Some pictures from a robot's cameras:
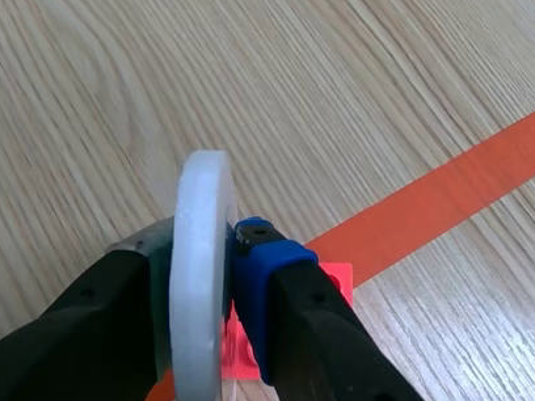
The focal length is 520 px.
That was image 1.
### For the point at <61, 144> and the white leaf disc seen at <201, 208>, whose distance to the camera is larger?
the point at <61, 144>

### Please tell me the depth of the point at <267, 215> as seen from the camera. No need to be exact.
7 inches

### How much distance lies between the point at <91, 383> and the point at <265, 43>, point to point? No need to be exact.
6 inches

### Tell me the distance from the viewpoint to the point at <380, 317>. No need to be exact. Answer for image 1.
6 inches

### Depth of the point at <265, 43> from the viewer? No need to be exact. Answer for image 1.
7 inches

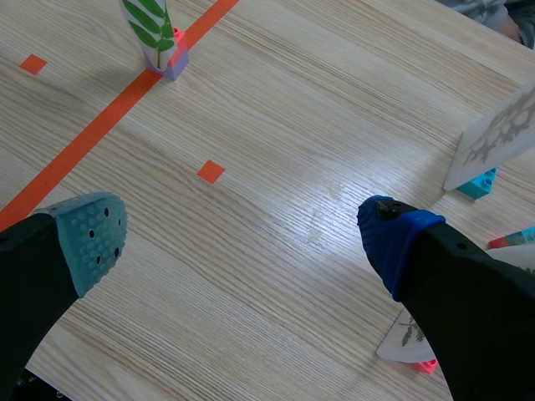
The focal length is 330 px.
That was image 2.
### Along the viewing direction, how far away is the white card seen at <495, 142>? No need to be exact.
11 inches

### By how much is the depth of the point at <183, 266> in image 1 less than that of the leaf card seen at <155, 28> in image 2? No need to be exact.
8 inches

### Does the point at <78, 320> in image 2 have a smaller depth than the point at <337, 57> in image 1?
no

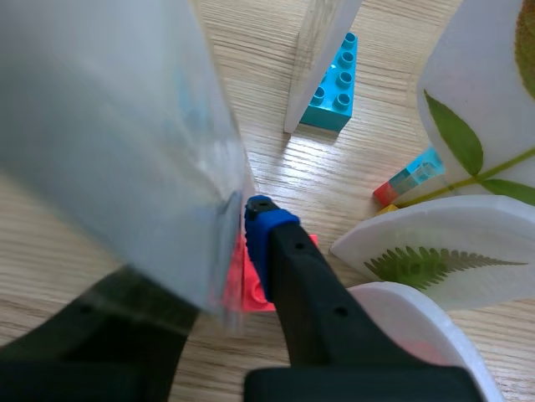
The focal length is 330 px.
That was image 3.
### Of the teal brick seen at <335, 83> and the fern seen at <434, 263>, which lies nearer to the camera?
the fern

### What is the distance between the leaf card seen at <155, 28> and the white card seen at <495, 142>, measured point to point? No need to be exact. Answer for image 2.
13 inches

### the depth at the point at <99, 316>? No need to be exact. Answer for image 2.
10 inches

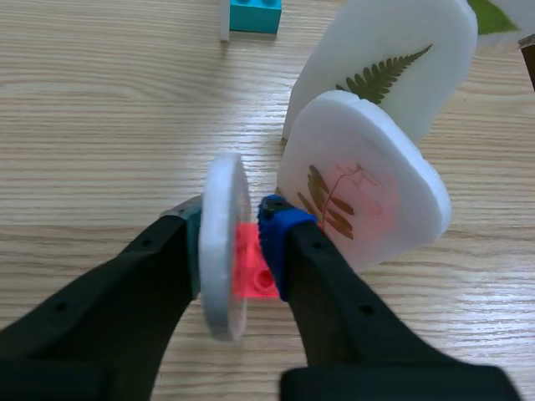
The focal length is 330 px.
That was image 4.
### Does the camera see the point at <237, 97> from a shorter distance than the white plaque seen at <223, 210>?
no

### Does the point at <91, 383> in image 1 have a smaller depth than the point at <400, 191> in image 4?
yes

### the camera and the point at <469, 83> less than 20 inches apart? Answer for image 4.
yes

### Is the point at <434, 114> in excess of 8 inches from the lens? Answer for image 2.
yes

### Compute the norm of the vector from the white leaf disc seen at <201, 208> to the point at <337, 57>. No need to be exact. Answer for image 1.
5 inches

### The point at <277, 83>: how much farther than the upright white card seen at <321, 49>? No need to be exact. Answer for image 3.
3 inches

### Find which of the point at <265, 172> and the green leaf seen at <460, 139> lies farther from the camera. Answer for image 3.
the point at <265, 172>

